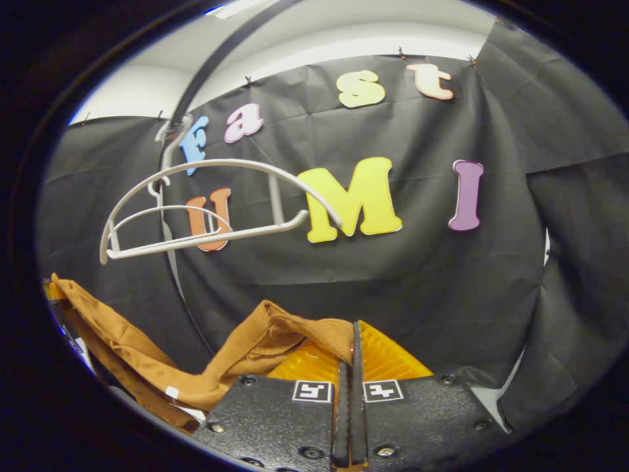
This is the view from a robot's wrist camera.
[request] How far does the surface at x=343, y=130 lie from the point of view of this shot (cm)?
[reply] 72.4 centimetres.
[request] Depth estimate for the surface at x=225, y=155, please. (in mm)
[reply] 849 millimetres.
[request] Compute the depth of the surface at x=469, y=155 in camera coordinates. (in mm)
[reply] 565 millimetres.
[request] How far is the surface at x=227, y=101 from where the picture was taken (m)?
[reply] 0.824 metres.
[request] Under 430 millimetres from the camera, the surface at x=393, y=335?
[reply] Nope.
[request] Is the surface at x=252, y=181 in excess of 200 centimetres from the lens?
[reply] Nope.
